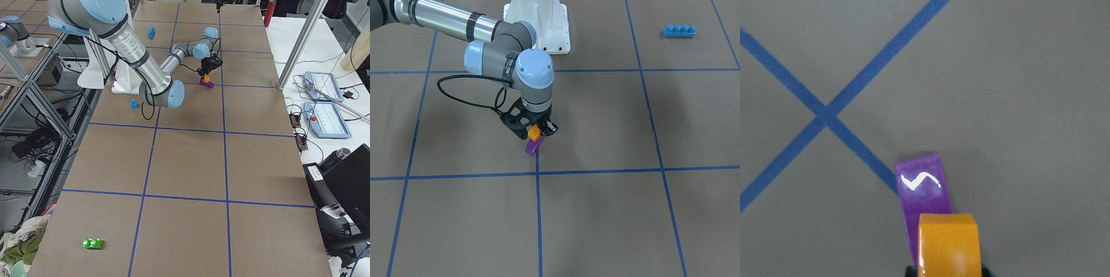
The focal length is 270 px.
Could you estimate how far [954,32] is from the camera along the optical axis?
0.19m

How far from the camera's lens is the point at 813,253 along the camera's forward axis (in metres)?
0.20

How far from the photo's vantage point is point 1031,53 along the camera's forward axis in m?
0.19

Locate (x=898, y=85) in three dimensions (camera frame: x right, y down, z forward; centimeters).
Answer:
(-2.0, -3.8, 19.3)

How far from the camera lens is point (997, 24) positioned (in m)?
0.19

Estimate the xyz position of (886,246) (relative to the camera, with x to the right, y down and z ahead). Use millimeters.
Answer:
(-29, 81, 198)

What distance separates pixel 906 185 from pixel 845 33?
11.6 cm

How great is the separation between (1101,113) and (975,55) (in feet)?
0.33

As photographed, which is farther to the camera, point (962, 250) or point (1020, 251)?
point (1020, 251)

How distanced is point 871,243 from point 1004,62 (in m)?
0.16

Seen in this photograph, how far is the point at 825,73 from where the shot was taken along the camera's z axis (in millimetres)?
192

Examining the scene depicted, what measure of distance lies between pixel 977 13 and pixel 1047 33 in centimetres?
5.3

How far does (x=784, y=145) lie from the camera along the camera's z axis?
0.637ft

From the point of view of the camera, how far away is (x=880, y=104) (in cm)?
19.3

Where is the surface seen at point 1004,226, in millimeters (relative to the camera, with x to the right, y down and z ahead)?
(59, 66, 198)

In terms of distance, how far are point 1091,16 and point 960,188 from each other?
0.16 meters

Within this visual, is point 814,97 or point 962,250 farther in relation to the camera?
point 814,97

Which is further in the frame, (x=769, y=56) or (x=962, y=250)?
(x=769, y=56)

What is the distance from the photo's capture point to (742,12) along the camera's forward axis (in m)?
0.19

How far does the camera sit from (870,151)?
195 millimetres

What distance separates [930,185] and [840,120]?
0.265ft
